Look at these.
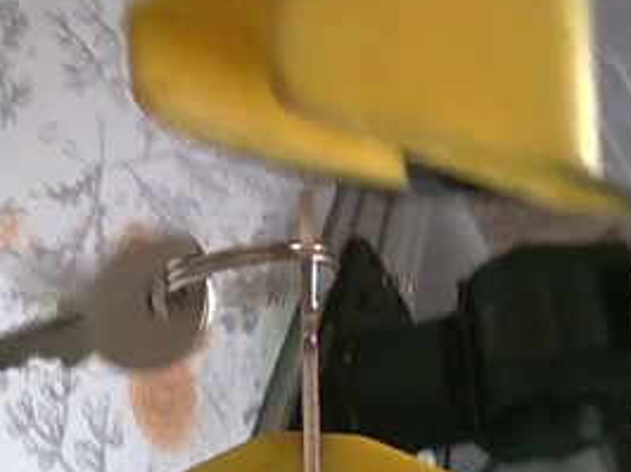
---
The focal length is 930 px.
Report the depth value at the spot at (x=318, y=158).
Its depth is about 15.1 centimeters.
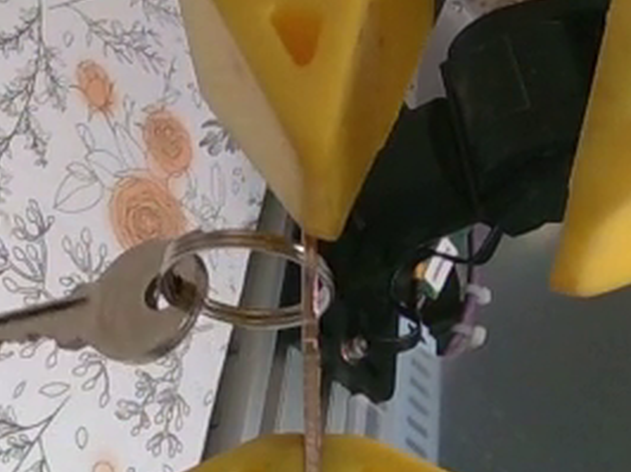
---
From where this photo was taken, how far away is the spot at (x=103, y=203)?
It's roughly 33.2 centimeters from the lens.
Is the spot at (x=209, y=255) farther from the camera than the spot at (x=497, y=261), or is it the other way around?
Farther: the spot at (x=497, y=261)
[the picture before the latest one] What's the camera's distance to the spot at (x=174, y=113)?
Approximately 13.3 centimeters.
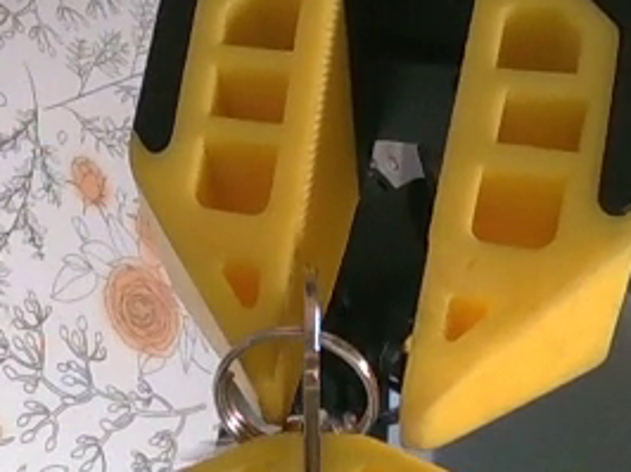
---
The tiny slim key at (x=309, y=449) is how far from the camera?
Approximately 8.7 centimeters.
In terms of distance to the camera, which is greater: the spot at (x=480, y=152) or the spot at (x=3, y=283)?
Looks like the spot at (x=3, y=283).
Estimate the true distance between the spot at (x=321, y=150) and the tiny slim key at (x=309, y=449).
About 5.2 centimeters.
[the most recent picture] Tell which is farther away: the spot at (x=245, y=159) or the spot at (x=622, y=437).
The spot at (x=622, y=437) lies farther out.
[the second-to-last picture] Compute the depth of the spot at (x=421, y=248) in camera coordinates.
44.9 centimeters, roughly.
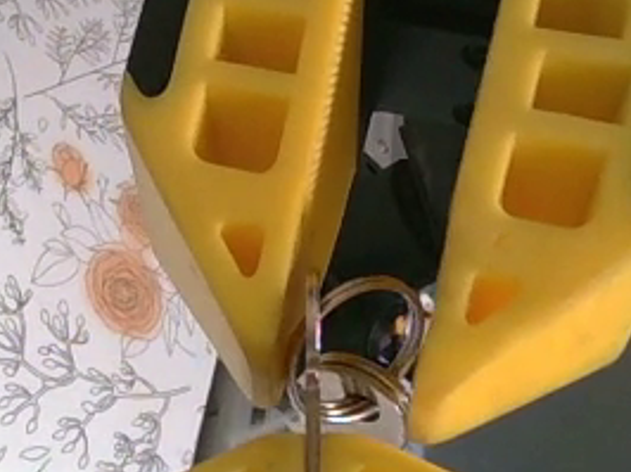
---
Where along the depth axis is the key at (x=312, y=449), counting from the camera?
Maybe 8.7 centimeters.
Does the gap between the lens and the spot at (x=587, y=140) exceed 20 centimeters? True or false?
False.
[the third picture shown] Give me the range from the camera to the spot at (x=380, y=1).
Roughly 15.9 centimeters.
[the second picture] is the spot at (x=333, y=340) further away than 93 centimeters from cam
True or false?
False.
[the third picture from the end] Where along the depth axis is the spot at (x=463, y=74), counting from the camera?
Somewhere near 39.2 centimeters.
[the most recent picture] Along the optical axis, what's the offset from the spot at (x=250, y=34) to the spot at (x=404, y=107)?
Around 5.4 centimeters deeper.
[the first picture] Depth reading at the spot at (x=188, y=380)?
It's roughly 37.0 centimeters from the lens.
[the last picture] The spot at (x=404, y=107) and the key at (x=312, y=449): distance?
Around 9.5 centimeters.
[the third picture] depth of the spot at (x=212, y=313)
I'd estimate 11.8 centimeters.
